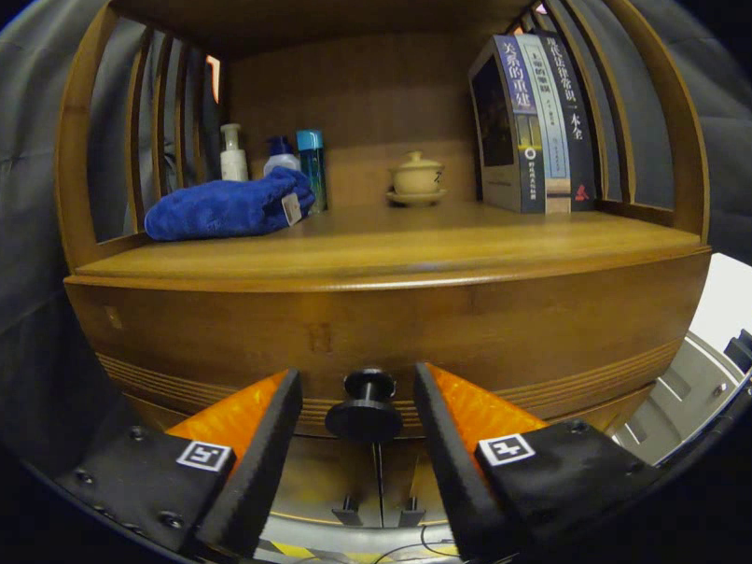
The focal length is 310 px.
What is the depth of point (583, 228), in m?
0.204
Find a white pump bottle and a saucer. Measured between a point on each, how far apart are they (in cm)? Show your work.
White pump bottle: pixel (233, 153), depth ≈ 47.6 cm
Saucer: pixel (417, 201), depth ≈ 42.6 cm
Gap across the image ≈ 32.0 cm
Depth gap = 47.6 − 42.6 = 5.0 cm
Total distance = √(gap across the image² + depth gap²) = √(32.0² + 5.0²) = 32.4 cm
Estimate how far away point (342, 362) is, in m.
0.168
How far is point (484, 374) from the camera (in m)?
0.163
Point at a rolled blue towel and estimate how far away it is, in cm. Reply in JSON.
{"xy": [226, 207], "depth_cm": 28.7}
